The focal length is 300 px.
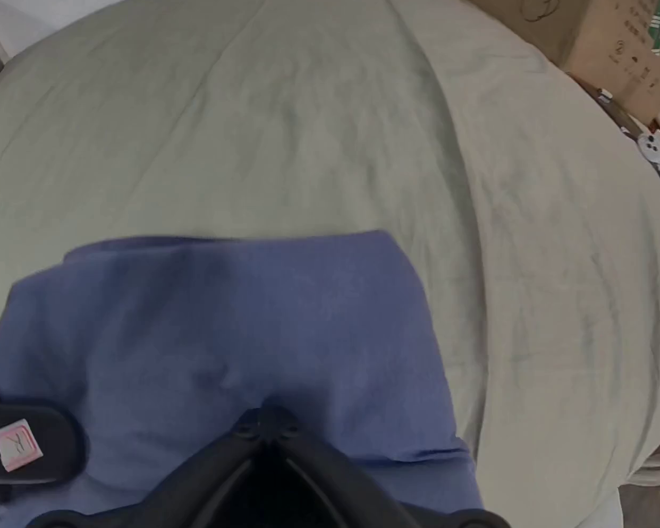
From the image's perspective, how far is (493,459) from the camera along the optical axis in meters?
0.122

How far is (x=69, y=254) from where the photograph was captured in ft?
0.476

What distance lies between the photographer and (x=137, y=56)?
27.7 cm

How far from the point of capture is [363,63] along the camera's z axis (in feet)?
0.880

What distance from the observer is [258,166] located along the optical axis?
7.39 inches

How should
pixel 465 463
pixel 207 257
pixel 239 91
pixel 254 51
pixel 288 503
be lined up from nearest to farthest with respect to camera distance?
1. pixel 288 503
2. pixel 465 463
3. pixel 207 257
4. pixel 239 91
5. pixel 254 51

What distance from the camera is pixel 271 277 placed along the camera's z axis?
15.8cm

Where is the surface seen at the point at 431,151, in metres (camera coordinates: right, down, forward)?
(0.078, -0.083, 0.211)

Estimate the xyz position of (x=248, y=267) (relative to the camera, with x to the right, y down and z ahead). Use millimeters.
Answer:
(-44, 2, 160)

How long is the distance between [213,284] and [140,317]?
0.047 m

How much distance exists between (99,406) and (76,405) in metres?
0.017

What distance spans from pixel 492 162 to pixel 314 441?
23.6 cm

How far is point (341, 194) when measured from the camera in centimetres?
18.2

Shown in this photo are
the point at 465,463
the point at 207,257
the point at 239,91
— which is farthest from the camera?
the point at 239,91

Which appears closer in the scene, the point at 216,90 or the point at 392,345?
the point at 392,345

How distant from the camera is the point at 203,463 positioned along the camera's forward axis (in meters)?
0.063

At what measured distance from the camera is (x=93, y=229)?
15.6 cm

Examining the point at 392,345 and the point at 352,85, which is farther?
the point at 352,85

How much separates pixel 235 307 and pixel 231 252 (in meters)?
0.032

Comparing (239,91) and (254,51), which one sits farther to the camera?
(254,51)

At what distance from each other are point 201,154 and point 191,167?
13 mm

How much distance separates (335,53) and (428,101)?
0.114m

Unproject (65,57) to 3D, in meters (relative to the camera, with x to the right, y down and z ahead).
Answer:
(-0.450, -0.406, 0.317)
